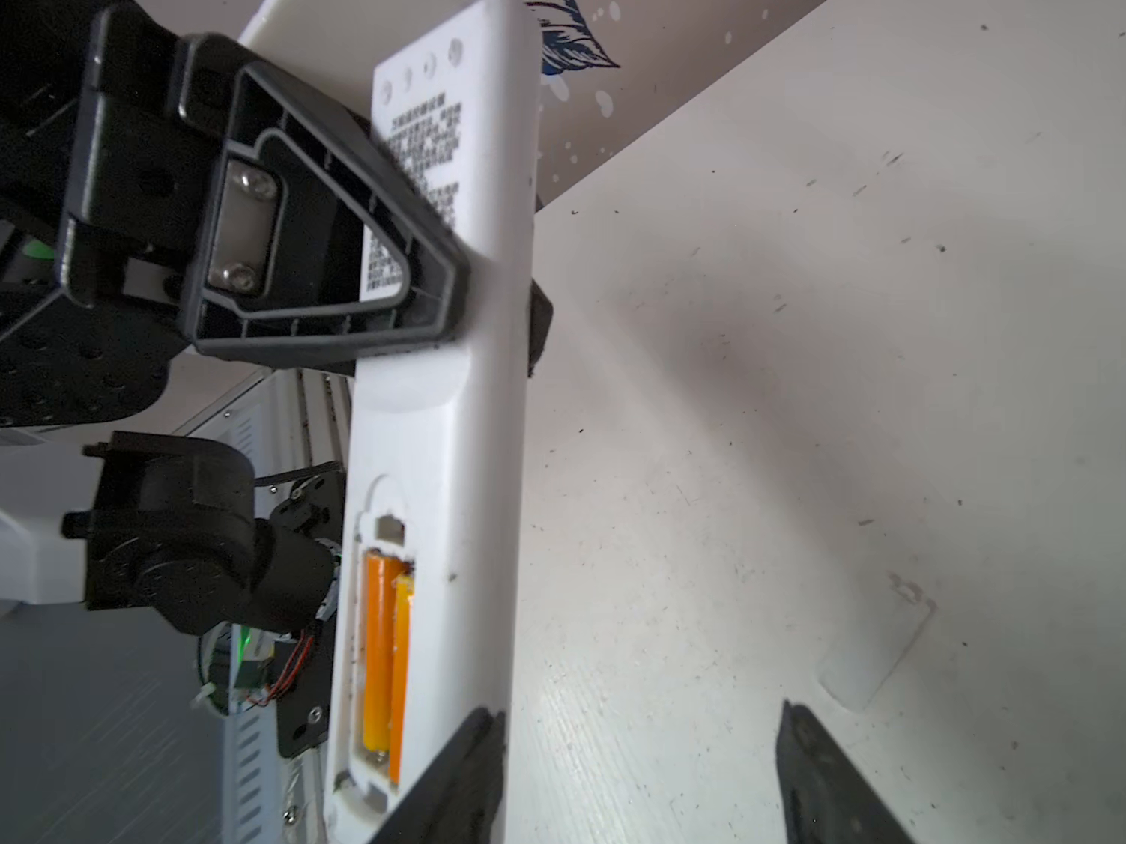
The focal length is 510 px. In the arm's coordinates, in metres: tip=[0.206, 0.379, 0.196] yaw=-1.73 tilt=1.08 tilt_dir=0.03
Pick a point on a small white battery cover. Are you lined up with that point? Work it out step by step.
Small white battery cover: pixel (875, 645)
Where the gripper would land if it went straight down: (763, 767)
Error right in the picture ≈ 0.060 m
Error up in the picture ≈ 0.046 m
Picture right, in the arm's axes = (cos(yaw), sin(yaw)) = (cos(-1.73), sin(-1.73)) = (-0.159, -0.987)
Picture up, in the arm's axes = (-sin(yaw), cos(yaw)) = (0.987, -0.159)
Move = error right × picture right + error up × picture up = 0.060 × (-0.159, -0.987) + 0.046 × (0.987, -0.159) = (0.036, -0.067) m
New position = tip + move = (0.206, 0.379) + (0.036, -0.067) = (0.242, 0.312) m
Distance to move = √(0.036² + (-0.067)²) = 0.076 m
Lined up (within 0.02 m)? 0.076 ≥ 0.02, so no
